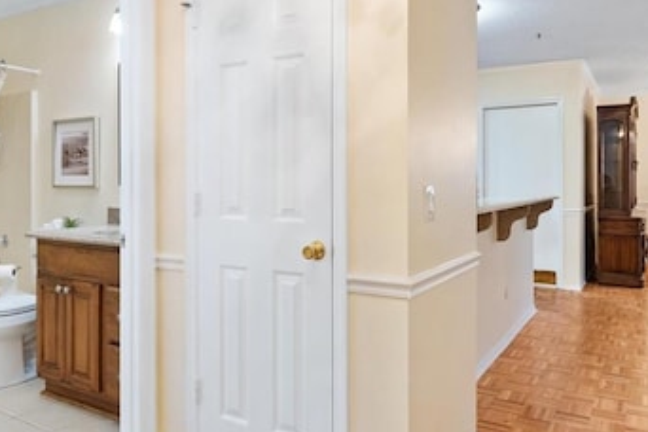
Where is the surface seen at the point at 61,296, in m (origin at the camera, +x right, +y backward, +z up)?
(-1.40, -2.86, -0.42)

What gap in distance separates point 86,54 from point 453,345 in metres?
2.98

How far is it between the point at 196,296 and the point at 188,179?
0.47m

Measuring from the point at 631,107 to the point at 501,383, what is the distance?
4546 millimetres

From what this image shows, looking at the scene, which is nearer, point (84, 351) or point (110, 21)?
point (84, 351)

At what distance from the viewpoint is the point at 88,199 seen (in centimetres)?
356

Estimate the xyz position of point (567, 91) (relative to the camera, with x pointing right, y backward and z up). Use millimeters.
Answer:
(2595, -5767, 1338)

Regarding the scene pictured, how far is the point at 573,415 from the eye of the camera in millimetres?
2815

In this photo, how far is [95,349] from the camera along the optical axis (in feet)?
8.87

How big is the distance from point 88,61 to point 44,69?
47 centimetres

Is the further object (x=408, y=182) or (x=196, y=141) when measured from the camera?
(x=196, y=141)

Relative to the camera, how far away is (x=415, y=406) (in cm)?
181

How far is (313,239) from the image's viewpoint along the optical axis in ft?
6.15

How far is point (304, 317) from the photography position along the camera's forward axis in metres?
1.92

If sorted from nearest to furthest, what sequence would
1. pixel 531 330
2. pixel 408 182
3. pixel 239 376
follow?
pixel 408 182
pixel 239 376
pixel 531 330

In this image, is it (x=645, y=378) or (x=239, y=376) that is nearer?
(x=239, y=376)

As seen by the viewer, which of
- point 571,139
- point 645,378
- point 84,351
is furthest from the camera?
point 571,139

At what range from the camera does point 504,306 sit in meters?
3.93

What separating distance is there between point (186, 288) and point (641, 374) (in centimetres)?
288

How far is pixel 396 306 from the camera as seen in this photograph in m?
1.75

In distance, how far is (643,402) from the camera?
3.00 meters

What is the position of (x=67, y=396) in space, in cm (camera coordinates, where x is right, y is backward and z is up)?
(-137, -290, -96)

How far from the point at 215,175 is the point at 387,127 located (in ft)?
2.43
